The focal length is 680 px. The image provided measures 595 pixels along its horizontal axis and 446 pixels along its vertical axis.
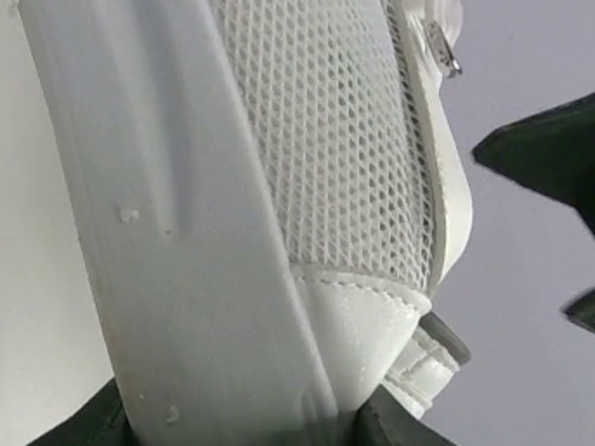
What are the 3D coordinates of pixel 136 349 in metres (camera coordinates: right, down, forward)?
(-0.025, 0.020, 0.102)

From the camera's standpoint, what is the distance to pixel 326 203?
0.114 meters

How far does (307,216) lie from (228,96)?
0.074ft

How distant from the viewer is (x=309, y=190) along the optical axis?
0.368 feet

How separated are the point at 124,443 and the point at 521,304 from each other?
62.5 cm

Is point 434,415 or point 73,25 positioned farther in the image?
point 434,415

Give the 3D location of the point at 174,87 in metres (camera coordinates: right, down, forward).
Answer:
(-0.019, -0.020, 0.104)

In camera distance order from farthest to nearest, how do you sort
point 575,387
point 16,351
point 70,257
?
point 575,387, point 70,257, point 16,351

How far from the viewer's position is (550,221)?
660mm

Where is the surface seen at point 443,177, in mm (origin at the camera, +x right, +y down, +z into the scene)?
(27, -8, 129)

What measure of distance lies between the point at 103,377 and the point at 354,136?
233 mm

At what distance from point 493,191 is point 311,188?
0.585m

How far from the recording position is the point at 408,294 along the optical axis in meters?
0.121

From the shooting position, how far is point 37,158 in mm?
292

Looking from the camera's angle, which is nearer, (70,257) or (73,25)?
(73,25)

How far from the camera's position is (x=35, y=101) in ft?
0.977

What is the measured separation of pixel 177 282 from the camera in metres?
0.102

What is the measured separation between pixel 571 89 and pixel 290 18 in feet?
1.928

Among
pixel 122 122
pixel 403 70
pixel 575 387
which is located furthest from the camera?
pixel 575 387

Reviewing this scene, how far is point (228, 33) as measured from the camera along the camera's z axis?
110 mm

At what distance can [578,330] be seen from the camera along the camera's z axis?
26.22 inches

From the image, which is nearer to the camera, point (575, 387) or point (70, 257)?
point (70, 257)

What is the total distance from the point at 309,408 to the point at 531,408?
64.3 cm
